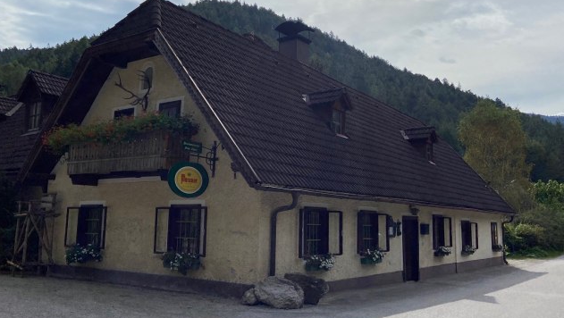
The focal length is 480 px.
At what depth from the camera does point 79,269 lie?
49.2ft

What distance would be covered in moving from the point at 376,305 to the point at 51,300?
7204 millimetres

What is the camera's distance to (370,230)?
14939mm

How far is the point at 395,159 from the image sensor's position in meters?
18.0

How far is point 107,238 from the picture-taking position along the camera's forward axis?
14.5 meters

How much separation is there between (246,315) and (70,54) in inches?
2917

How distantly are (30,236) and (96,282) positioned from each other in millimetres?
3616

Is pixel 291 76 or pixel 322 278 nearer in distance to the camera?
pixel 322 278

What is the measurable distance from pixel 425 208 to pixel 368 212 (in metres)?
4.22

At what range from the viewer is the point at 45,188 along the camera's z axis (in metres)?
16.7

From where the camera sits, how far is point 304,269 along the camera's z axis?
12293 millimetres

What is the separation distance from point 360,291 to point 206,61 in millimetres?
7665

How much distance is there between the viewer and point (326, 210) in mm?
13085

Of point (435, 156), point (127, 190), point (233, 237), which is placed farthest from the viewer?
point (435, 156)

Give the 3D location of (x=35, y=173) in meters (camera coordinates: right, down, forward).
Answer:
(-8.08, 0.48, 15.89)

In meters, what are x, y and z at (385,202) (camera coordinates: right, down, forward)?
(3.26, 1.36, 15.24)

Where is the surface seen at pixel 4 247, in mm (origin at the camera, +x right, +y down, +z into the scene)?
(-9086, 2916, 15939)

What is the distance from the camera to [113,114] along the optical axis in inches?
591

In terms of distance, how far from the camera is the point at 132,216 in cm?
1392

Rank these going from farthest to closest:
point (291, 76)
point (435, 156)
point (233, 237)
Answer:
1. point (435, 156)
2. point (291, 76)
3. point (233, 237)

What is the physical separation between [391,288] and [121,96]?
33.1ft

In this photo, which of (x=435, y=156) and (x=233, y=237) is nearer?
(x=233, y=237)
